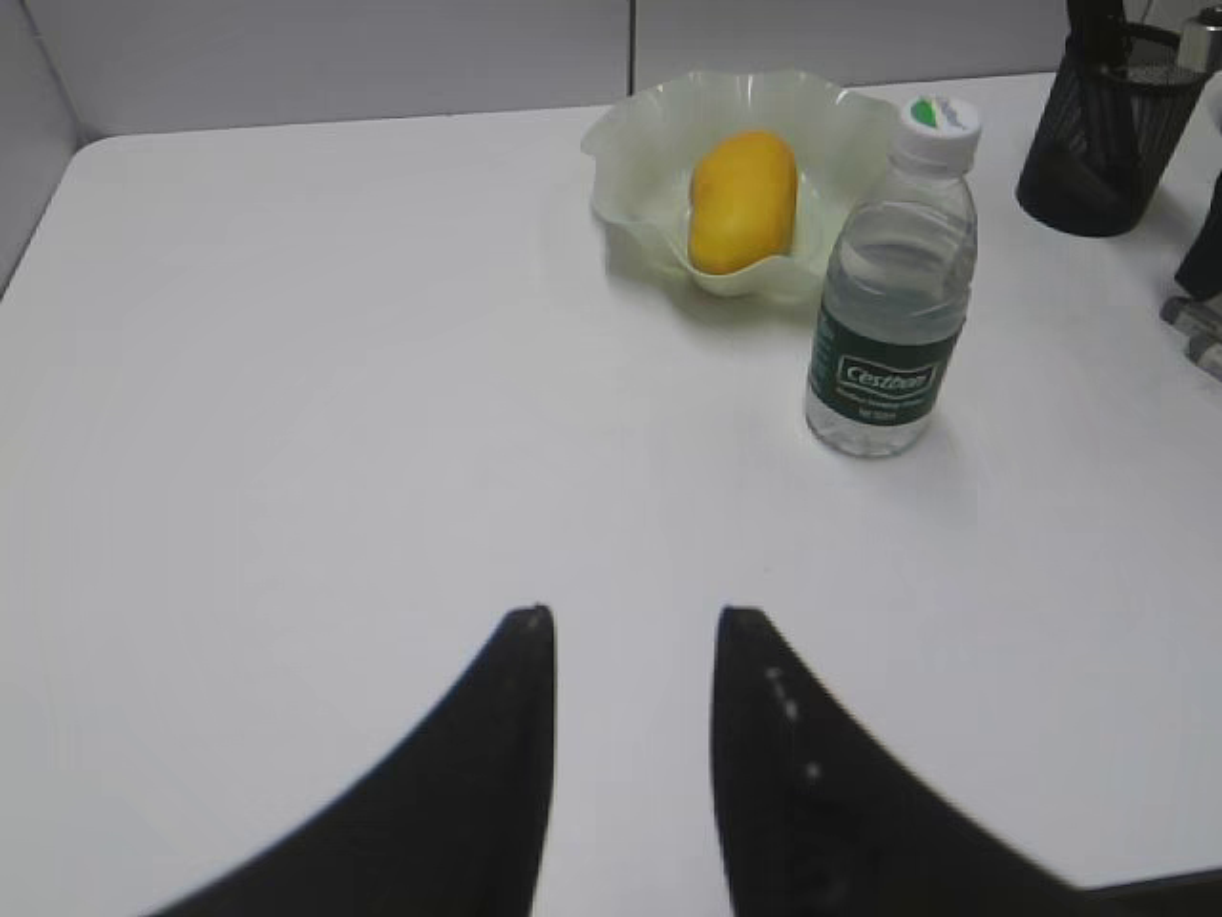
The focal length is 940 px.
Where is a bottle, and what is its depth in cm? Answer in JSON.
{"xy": [898, 285], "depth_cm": 38.6}
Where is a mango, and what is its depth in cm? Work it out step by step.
Pixel: (745, 186)
Edge pixels: (692, 202), (795, 202)
Apparent span = 795 - 692 = 103 px
Physical span ≈ 5.8 cm
Distance from the camera = focal length × physical span / apparent span = 940 × 5.8 / 103 = 52.9 cm
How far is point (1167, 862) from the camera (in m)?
0.328
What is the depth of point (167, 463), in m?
0.455
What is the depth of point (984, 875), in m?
0.065
